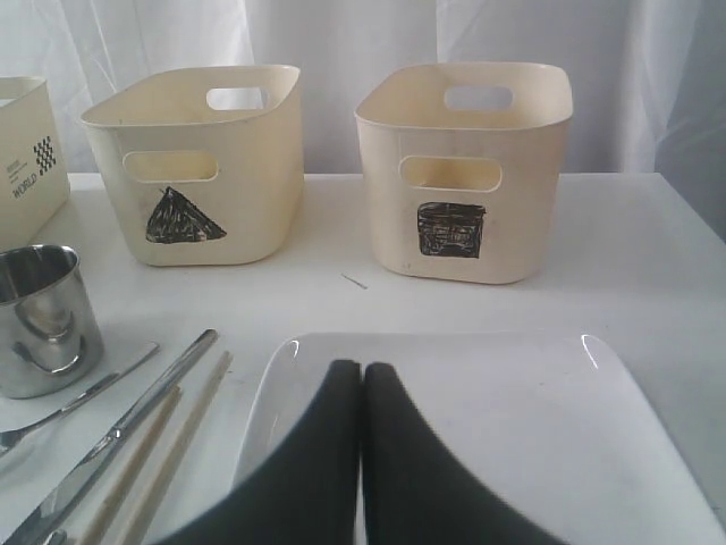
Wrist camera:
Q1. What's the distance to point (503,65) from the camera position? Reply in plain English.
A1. It's about 62.4cm away.

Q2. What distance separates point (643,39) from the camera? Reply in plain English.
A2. Maybe 71.0cm.

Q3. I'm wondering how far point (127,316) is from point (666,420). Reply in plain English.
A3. They're about 43.0cm apart.

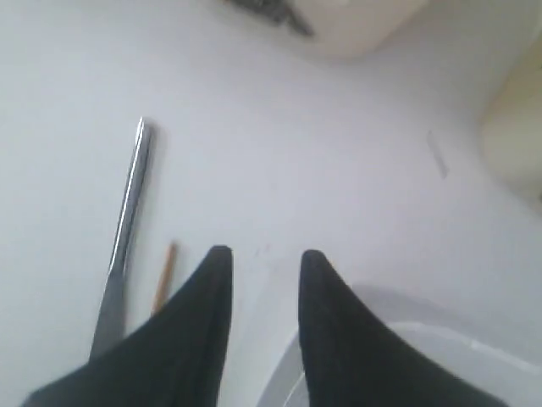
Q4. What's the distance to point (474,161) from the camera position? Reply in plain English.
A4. It's about 32.5cm away.

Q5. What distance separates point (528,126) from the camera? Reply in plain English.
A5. Maybe 25.7cm.

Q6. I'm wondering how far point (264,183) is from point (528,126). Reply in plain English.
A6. They're about 17.2cm apart.

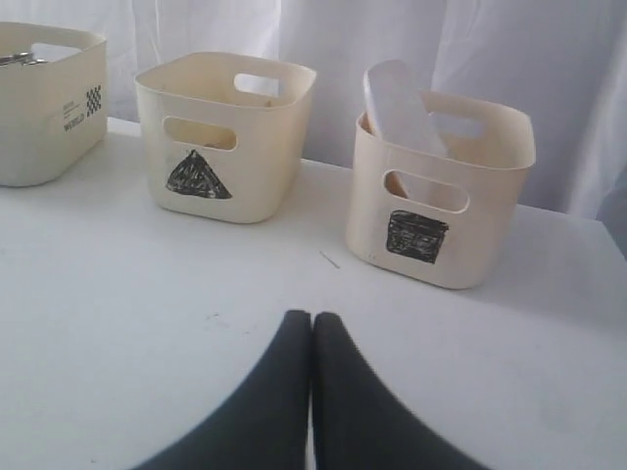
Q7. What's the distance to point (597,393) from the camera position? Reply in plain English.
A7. It's about 40.9cm away.

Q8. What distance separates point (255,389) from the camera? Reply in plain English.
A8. Maybe 7.9cm.

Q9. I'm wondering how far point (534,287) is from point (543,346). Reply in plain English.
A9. They're about 10.2cm apart.

